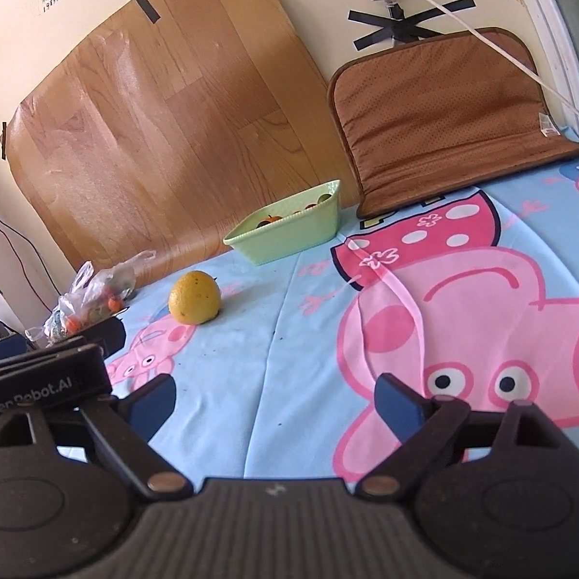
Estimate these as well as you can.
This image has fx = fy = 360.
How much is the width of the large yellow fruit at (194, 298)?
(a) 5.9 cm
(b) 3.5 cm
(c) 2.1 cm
a
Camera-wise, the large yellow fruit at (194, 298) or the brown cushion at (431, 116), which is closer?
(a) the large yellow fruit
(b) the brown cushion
a
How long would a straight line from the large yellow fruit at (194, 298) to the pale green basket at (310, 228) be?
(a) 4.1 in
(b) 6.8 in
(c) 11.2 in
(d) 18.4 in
b
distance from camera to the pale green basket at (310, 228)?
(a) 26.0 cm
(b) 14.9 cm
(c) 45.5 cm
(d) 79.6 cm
c
